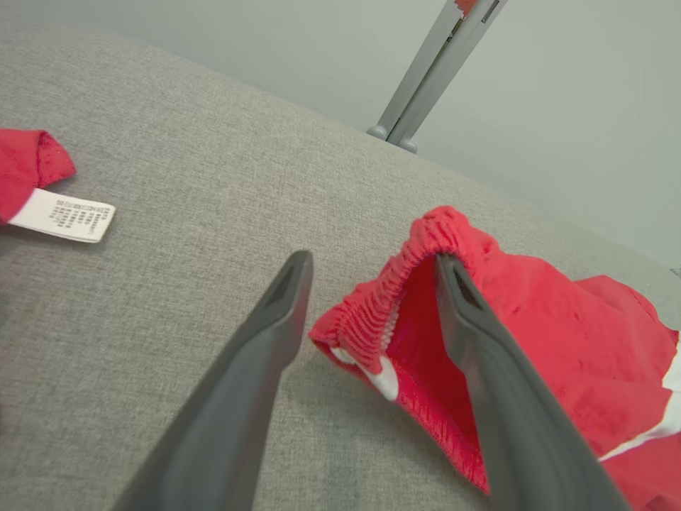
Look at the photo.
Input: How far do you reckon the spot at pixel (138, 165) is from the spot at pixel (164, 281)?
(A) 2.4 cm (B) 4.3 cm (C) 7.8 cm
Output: (C) 7.8 cm
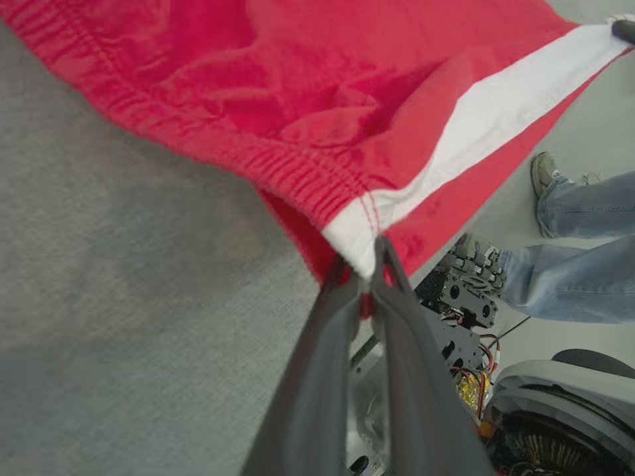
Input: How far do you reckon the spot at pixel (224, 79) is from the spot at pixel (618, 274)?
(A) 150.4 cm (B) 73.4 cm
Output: (B) 73.4 cm
